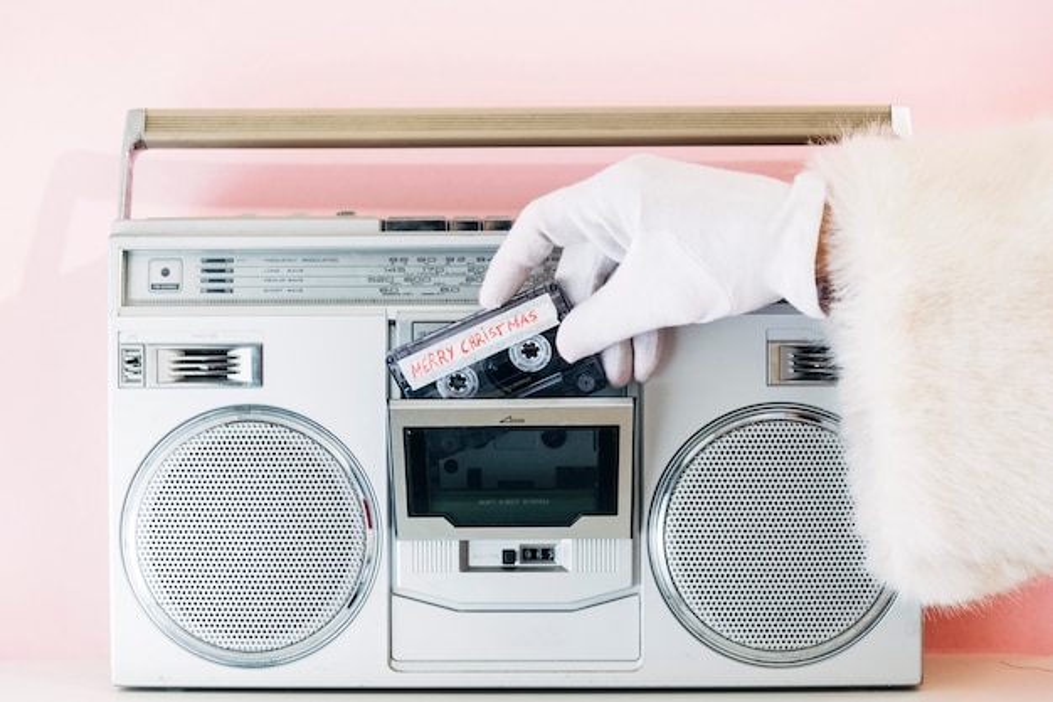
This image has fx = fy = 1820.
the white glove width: 4.0 inches
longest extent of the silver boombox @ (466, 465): 16.9 inches
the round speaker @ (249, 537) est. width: 5.2 inches
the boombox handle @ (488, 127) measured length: 16.4 inches
